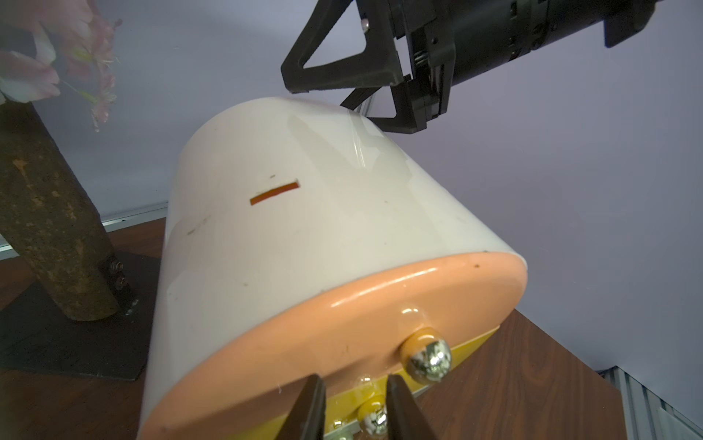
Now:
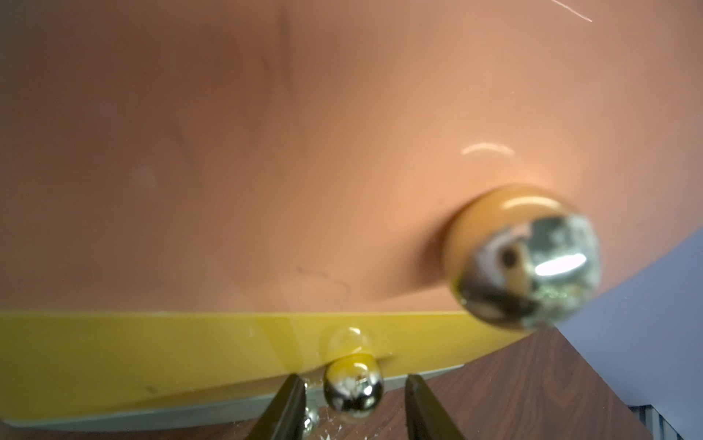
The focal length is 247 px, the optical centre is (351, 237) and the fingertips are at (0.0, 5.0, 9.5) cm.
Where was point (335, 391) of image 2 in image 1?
[366, 423]
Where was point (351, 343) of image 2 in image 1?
[368, 392]
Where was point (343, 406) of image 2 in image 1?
[372, 432]
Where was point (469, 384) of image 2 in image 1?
[461, 386]
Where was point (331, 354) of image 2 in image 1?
[358, 402]
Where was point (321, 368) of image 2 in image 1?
[354, 411]
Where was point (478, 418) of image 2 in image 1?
[471, 412]
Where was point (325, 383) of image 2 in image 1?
[358, 419]
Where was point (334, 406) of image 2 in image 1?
[367, 432]
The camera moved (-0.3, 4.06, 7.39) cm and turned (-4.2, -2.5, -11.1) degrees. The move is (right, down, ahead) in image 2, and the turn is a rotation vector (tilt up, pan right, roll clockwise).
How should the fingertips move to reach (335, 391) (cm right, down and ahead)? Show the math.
Match in image 1: (366, 423)
Lens distortion: small
Corrected for the turn = (366, 423) rotated by (4.2, 2.5, 11.1) degrees = (343, 397)
Shift in x = 343 − 335 = 8 px, too small to triangulate
Depth by eye ≈ 9.3 cm
Right of the camera ≈ -0.6 cm
Down from the camera ≈ 5.4 cm
From the fingertips = (right, down, depth) − fingertips = (-0.6, 5.4, 9.3) − (0.0, 5.0, 9.5) = (-0.6, 0.4, -0.2) cm
Between the fingers? yes
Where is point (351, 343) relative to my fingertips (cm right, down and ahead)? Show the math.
Match in image 1: (368, 392)
Lens distortion: small, but non-square pixels can throw off triangulation
Depth by eye ≈ 9.4 cm
Right of the camera ≈ 0.0 cm
Down from the camera ≈ 3.8 cm
From the fingertips = (right, down, depth) − fingertips = (0.0, 3.8, 9.4) − (0.0, 5.0, 9.5) = (0.0, -1.2, -0.1) cm
Between the fingers? maybe
